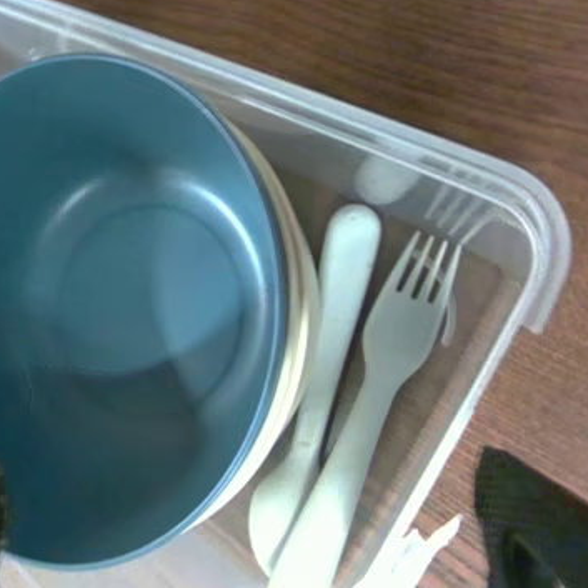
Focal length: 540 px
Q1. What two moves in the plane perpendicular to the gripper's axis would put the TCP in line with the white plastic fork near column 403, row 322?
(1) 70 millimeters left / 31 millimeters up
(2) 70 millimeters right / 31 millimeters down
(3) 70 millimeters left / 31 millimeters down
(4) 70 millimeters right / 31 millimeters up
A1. 2

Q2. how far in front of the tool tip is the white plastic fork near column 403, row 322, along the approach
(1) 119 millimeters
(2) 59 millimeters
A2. 1

